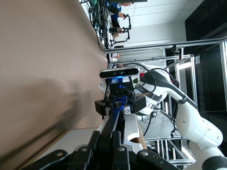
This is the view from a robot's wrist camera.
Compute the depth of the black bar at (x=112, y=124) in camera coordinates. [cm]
16.3
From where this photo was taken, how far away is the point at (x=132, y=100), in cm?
30.6
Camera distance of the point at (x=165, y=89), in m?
0.539
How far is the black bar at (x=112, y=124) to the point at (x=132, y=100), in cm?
14.9
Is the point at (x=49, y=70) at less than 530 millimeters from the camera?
yes
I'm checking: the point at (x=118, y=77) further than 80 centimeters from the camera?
no
